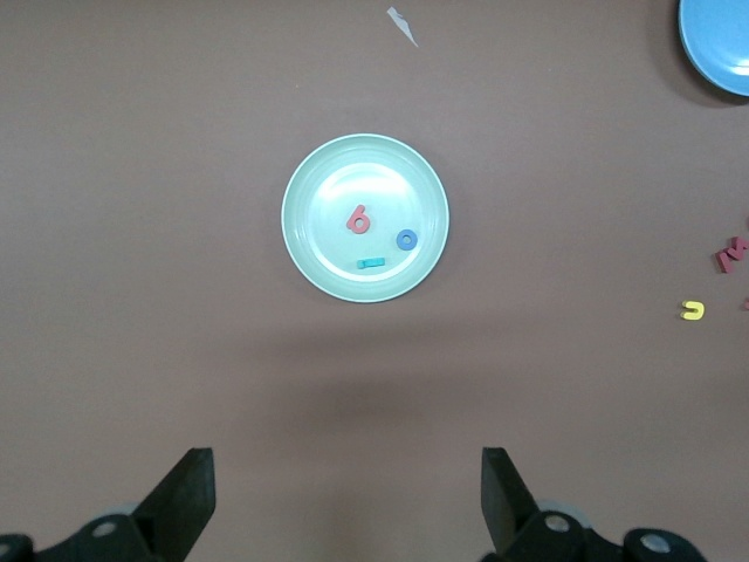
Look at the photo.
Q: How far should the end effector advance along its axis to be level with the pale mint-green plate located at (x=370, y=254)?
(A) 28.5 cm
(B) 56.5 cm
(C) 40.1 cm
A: C
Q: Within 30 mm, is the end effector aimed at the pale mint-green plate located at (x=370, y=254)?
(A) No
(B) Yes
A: A
